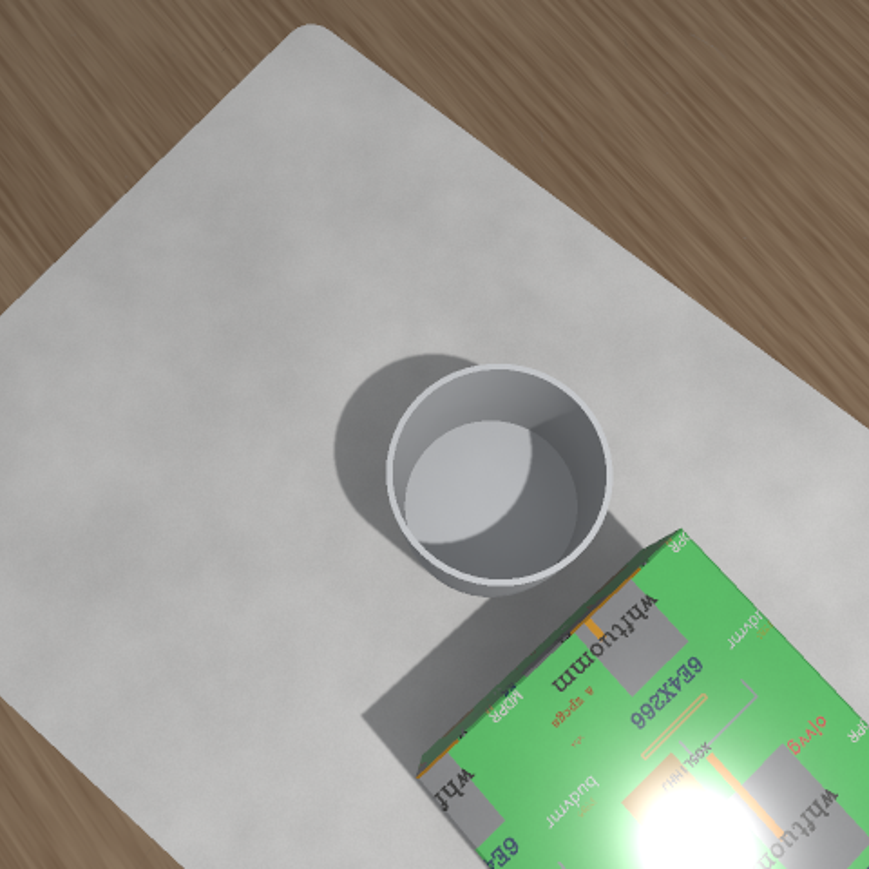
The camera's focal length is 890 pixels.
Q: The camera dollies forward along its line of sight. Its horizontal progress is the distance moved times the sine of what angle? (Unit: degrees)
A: 14
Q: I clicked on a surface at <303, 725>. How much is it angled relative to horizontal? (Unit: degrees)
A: 0
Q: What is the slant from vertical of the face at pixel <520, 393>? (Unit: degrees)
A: 0
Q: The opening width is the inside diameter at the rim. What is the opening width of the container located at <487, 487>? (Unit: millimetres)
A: 62
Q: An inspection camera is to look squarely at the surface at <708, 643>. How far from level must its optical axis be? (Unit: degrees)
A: 90
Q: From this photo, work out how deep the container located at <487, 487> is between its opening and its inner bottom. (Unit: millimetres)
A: 57
